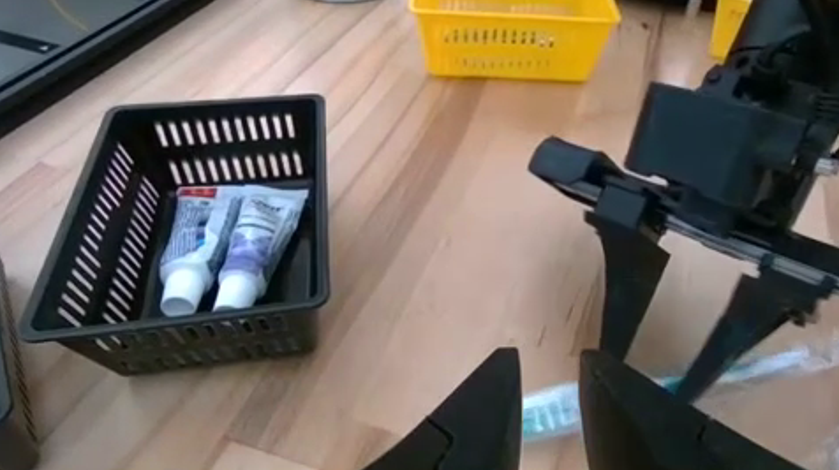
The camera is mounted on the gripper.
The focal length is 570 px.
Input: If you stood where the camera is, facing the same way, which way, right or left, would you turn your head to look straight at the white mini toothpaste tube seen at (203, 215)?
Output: left
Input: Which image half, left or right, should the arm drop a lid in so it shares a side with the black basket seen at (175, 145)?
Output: left
